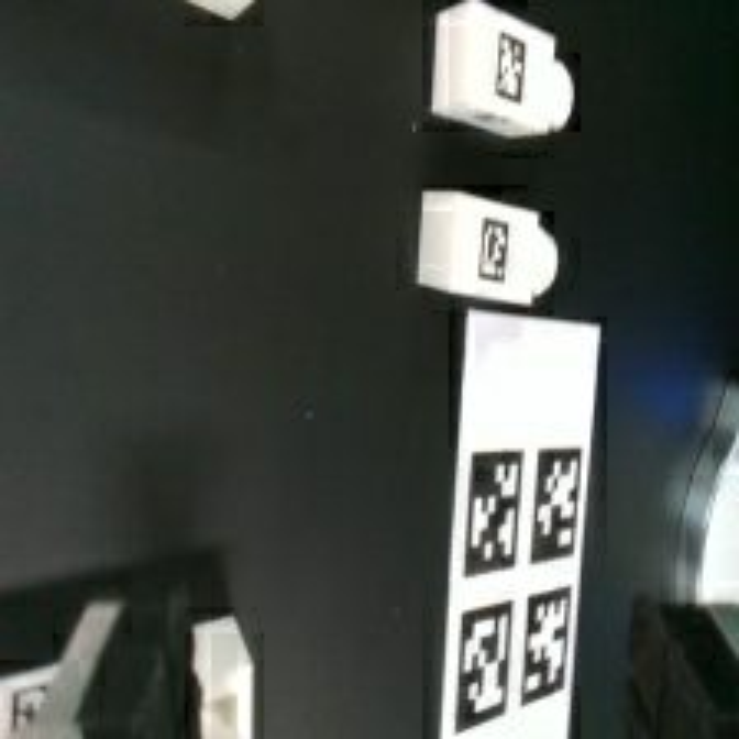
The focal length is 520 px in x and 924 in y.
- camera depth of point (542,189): 35.2cm
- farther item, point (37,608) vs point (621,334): Point (621,334)
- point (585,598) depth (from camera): 41.6cm
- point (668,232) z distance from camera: 43.3cm
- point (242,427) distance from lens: 25.8cm
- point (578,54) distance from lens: 35.9cm
